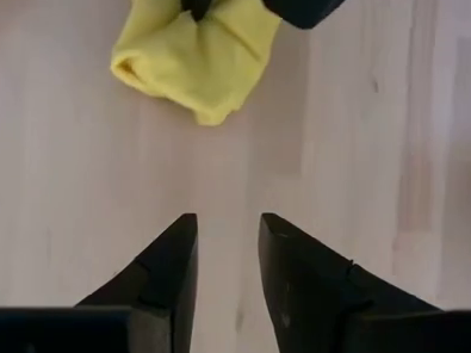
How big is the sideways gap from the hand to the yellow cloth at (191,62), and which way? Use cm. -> left: 1.0
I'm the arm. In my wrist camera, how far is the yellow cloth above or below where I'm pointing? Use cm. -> up: 3.2
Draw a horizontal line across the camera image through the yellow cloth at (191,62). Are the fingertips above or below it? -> below
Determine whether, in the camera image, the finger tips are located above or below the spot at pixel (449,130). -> below
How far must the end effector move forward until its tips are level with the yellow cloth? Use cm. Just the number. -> 20.7
